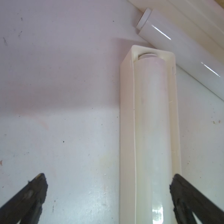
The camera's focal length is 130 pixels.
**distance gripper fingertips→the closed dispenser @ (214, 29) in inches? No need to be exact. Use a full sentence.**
The gap from the gripper tips to the closed dispenser @ (214, 29) is around 15 in.

